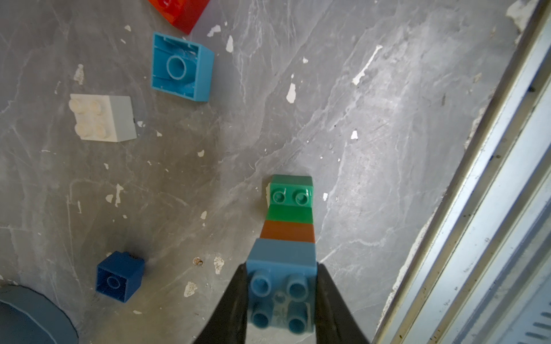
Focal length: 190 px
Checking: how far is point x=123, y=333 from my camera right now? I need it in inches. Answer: Point x=123, y=333 sits about 9.2in away.
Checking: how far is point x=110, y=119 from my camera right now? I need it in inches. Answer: Point x=110, y=119 sits about 5.5in away.
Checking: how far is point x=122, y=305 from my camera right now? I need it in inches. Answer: Point x=122, y=305 sits about 8.7in away.
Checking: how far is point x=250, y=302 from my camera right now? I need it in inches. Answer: Point x=250, y=302 sits about 3.1in away.
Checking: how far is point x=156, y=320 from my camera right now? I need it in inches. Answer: Point x=156, y=320 sits about 8.7in away.
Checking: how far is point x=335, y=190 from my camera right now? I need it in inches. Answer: Point x=335, y=190 sits about 6.0in away.
